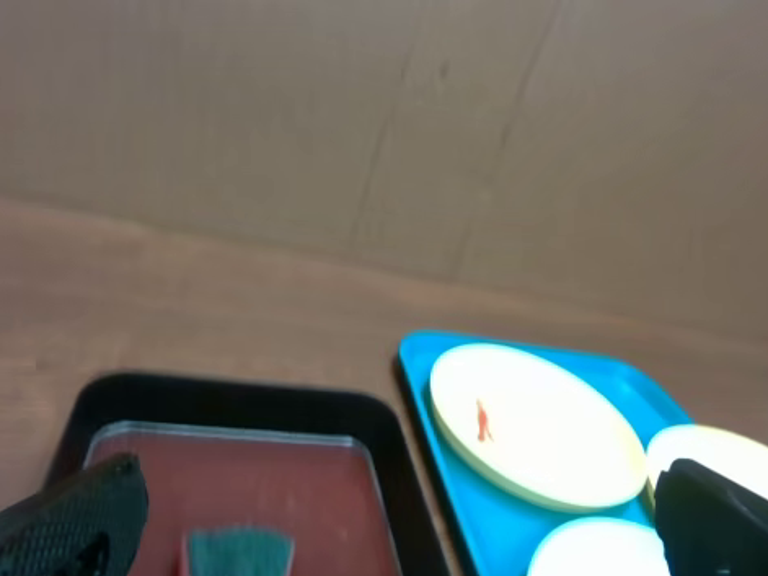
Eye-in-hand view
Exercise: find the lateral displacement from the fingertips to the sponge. Left by 7.7 centimetres
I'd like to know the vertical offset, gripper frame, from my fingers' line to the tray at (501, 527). Down by 21.6 centimetres
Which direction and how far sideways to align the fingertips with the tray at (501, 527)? Right by 6.4 centimetres
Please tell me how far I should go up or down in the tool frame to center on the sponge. Down by 14.3 centimetres
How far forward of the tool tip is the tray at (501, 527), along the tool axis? 17.2 centimetres
